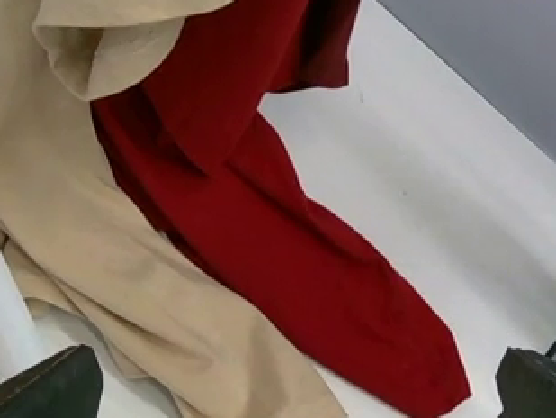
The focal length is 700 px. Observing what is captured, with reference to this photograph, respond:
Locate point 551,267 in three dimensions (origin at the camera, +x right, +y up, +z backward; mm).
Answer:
(265, -56, -664)

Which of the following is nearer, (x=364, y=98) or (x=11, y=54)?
(x=11, y=54)

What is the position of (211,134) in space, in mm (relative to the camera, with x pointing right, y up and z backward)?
(-41, 46, -448)

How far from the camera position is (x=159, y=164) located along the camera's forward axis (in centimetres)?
48.4

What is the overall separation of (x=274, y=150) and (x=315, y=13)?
3.75 inches

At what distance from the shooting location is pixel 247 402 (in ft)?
1.40

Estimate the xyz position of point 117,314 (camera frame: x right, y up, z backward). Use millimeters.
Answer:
(-93, -62, -409)

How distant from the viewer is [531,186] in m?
0.74

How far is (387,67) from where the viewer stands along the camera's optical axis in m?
0.78

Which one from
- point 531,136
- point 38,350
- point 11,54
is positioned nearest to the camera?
point 38,350

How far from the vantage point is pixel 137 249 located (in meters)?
0.44

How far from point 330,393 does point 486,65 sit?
1.924 feet

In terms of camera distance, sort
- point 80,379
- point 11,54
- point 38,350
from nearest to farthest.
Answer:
point 80,379 → point 38,350 → point 11,54

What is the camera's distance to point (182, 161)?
0.49 meters

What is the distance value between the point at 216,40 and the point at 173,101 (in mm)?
49

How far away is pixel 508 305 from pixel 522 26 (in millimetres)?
401

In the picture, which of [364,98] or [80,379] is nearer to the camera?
[80,379]

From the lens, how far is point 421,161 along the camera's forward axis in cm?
69.2

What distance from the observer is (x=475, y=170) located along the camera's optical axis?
722 millimetres

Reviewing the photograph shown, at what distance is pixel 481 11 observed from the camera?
2.878ft

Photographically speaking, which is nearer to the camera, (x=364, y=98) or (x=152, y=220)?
(x=152, y=220)

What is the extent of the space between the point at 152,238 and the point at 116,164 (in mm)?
62

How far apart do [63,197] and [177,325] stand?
0.345 feet
